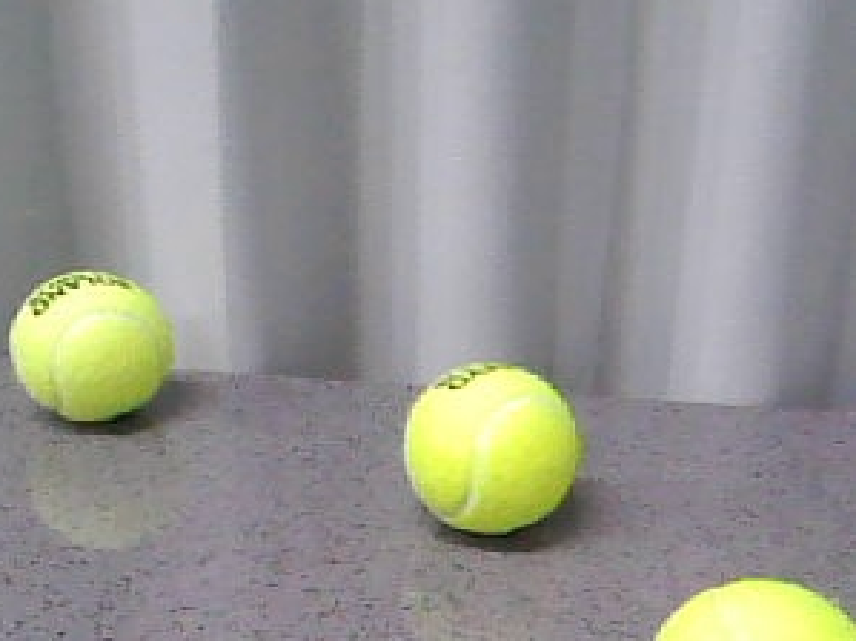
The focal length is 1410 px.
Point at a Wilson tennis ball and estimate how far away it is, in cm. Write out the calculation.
Pixel: (93, 339)
Edge pixels: (10, 346), (173, 346)
Span in pixels = 173 − 10 = 163 px
Real span ≈ 6.9 cm
Depth = focal length × real span ÷ span in pixels = 1410 × 6.9 ÷ 163 = 59.7 cm
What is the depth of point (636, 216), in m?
0.689
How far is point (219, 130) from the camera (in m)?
0.642
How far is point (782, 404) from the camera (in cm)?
70.6
